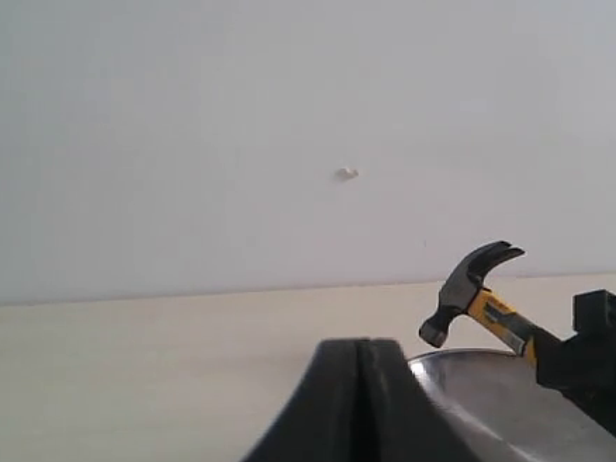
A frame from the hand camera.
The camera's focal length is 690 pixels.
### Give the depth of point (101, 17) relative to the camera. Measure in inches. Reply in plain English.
The distance from the camera to point (101, 17) comes out to 23.2 inches.

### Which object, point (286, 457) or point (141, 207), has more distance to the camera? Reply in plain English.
Ranking point (286, 457) and point (141, 207) by depth, the farther comes out as point (141, 207).

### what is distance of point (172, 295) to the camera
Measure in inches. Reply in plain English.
Point (172, 295) sits 27.9 inches from the camera.

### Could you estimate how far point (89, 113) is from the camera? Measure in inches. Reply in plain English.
The scene depth at point (89, 113) is 24.5 inches.

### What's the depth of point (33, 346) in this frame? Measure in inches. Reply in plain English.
From the lens, point (33, 346) is about 24.5 inches away.

